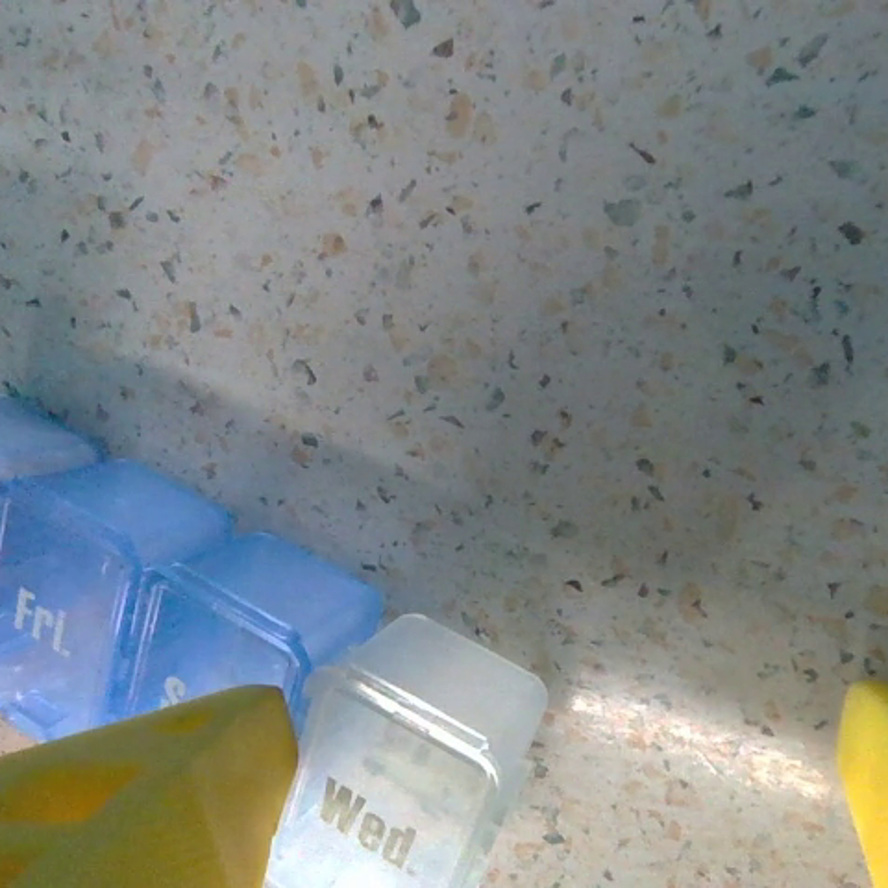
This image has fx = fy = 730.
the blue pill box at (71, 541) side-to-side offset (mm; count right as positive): -71
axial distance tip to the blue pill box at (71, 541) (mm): 19
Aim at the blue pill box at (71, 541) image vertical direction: up
